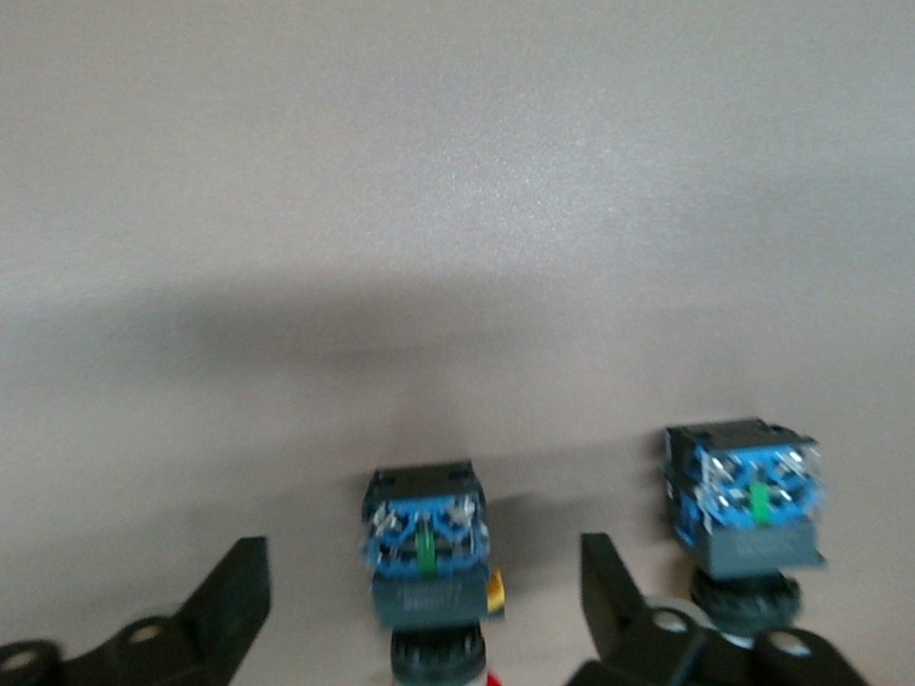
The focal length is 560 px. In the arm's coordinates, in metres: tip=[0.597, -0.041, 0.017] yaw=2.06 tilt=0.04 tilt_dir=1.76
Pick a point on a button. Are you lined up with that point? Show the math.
Button: at (428, 565)
Spot straight below the gripper: (424, 546)
Error right in the image ≈ 0.001 m
Error up in the image ≈ -0.002 m
Image right, in the arm's axes = (cos(yaw), sin(yaw)) = (cos(2.06), sin(2.06)) = (-0.470, 0.883)
Image up, in the arm's axes = (-sin(yaw), cos(yaw)) = (-0.883, -0.470)
Move = error right × image right + error up × image up = 0.001 × (-0.470, 0.883) + (-0.002) × (-0.883, -0.470) = (0.001, 0.002) m
Goal = tip + move = (0.597, -0.041) + (0.001, 0.002) = (0.598, -0.039) m
Length of the move = √(0.001² + 0.002²) = 0.002 m
Lined up (within 0.02 m)? 0.002 < 0.02, so yes
